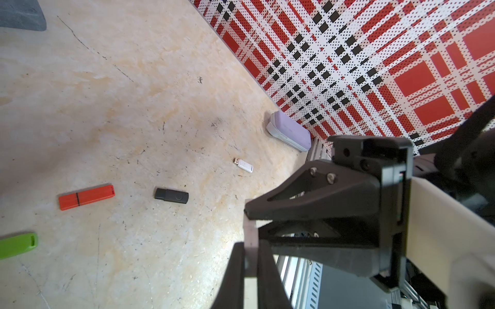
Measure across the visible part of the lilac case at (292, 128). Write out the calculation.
True span ≈ 8.0 cm
Edges: (283, 141), (297, 122)
Apparent span = √((297 − 283)² + (141 − 122)²) = 24 px
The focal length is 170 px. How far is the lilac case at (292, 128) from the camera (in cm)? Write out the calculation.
Distance = focal length × true span ÷ apparent span = 170 × 8.0 ÷ 24 = 56.7 cm
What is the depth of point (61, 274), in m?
0.204
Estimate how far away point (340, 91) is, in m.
0.594
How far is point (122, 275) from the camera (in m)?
0.234
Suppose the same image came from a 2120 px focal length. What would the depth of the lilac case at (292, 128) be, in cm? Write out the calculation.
Distance = focal length × true span ÷ apparent span = 2120 × 8.0 ÷ 24 = 706.7 cm
